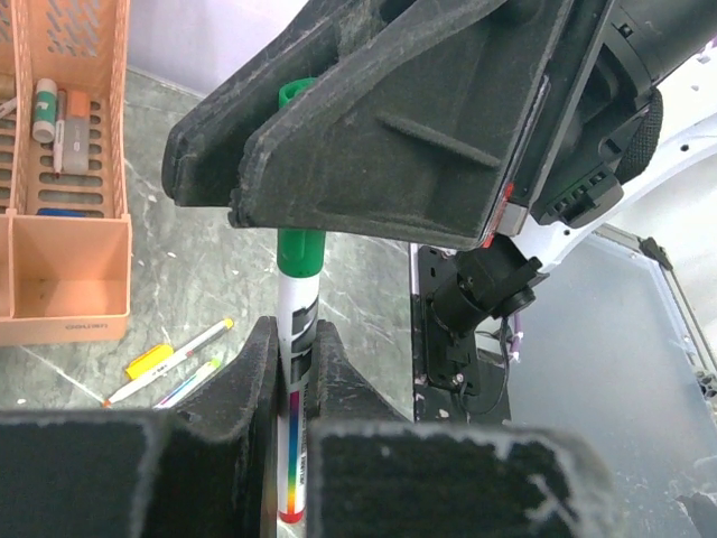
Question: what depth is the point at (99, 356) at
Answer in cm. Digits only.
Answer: 39.2

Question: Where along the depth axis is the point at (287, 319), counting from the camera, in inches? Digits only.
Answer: 4.4

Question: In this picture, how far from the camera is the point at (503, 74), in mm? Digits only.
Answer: 121

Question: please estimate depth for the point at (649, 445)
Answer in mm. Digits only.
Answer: 642

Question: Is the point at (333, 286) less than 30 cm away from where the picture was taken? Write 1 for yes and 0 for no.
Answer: 0

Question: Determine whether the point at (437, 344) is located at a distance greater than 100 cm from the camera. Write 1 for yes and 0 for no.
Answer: 0

